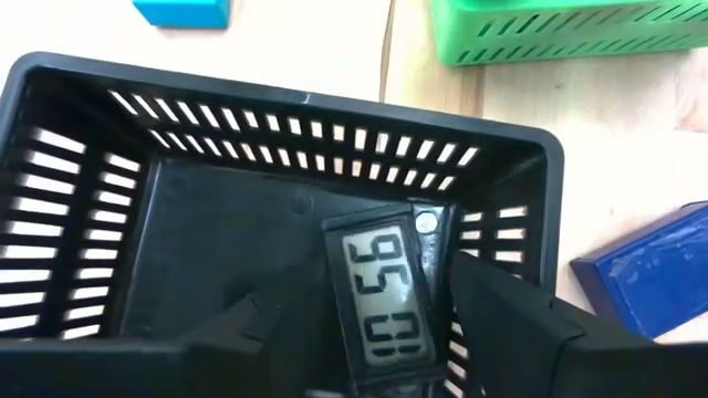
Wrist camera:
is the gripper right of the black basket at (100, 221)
Yes.

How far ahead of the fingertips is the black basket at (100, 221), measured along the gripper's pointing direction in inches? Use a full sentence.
Along the gripper's pointing direction, the black basket at (100, 221) lies ahead of the fingertips by 0.7 in.

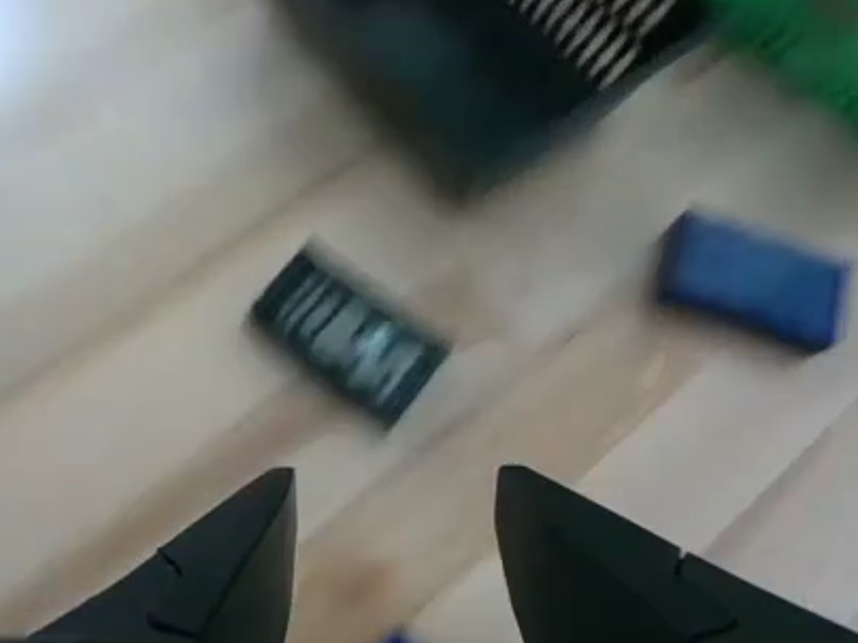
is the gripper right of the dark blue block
No.

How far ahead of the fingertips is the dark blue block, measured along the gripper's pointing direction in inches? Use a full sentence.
Along the gripper's pointing direction, the dark blue block lies ahead of the fingertips by 5.6 in.

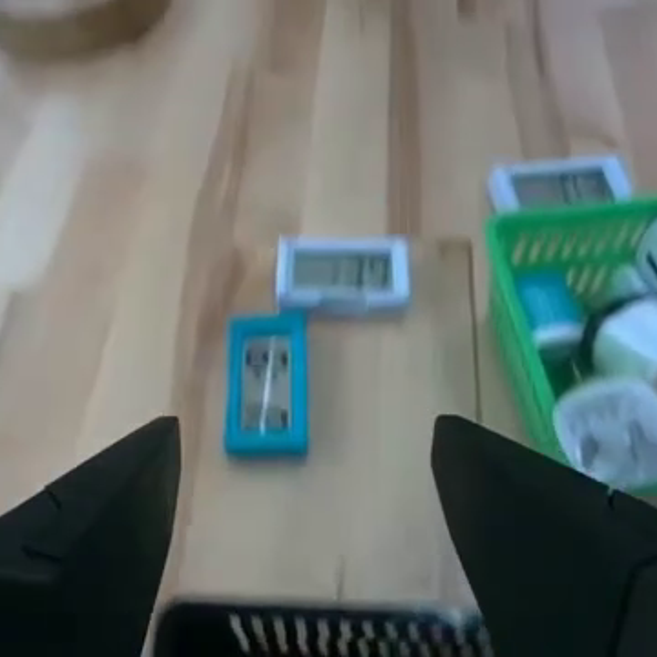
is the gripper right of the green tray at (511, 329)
No.

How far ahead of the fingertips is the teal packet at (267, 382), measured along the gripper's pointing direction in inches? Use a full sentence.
Along the gripper's pointing direction, the teal packet at (267, 382) lies ahead of the fingertips by 5.3 in.

